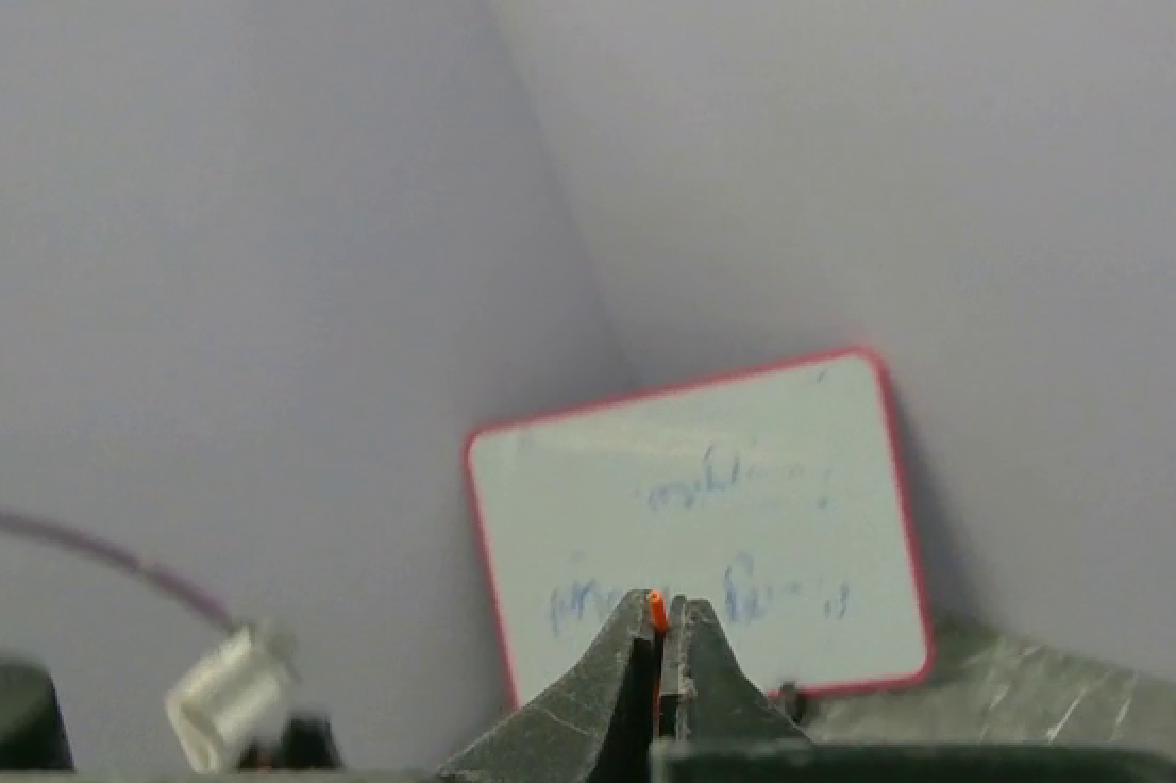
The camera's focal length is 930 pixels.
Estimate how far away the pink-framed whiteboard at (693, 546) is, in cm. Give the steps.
Real span ≈ 41.7 cm
Edges: (490, 582), (907, 510)
Span in pixels = √((907 − 490)² + (582 − 510)²) = 423 px
Depth = focal length × real span ÷ span in pixels = 930 × 41.7 ÷ 423 = 91.7 cm
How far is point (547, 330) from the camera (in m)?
0.973
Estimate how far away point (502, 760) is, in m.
0.083
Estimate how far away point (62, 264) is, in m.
0.663
